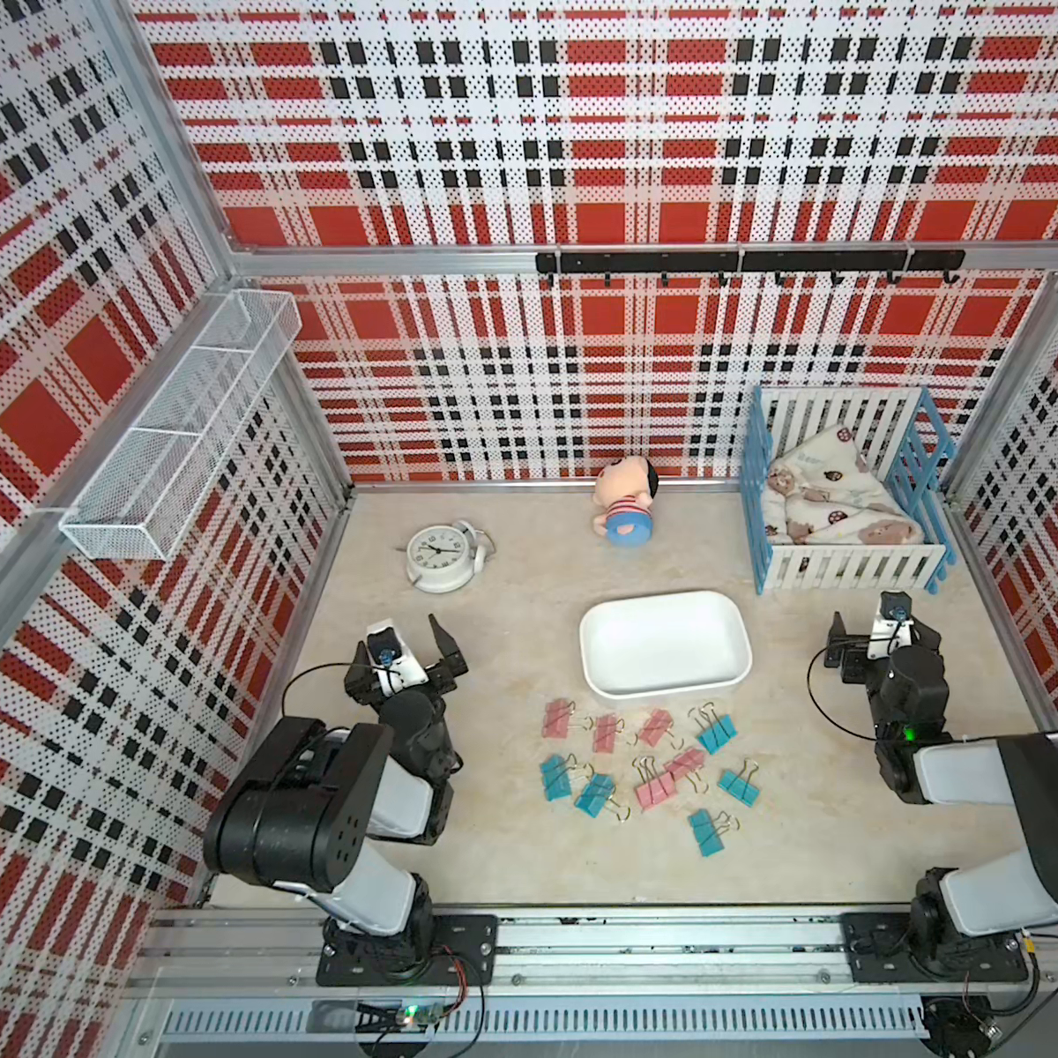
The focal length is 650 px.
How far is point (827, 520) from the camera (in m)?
1.10
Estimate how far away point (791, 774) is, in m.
0.89
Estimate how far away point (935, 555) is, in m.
1.02
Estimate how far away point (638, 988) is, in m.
0.73
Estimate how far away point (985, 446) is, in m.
1.16
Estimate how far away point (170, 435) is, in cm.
75.5
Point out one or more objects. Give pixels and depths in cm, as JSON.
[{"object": "printed crib blanket", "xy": [825, 490], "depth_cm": 119.1}, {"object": "white alarm clock", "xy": [442, 559], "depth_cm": 107.6}, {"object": "black hook rail", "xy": [547, 264], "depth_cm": 89.9}, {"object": "pink baby doll toy", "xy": [626, 486], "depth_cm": 113.1}]
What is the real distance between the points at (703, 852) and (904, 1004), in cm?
26.4
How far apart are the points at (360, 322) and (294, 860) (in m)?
0.82
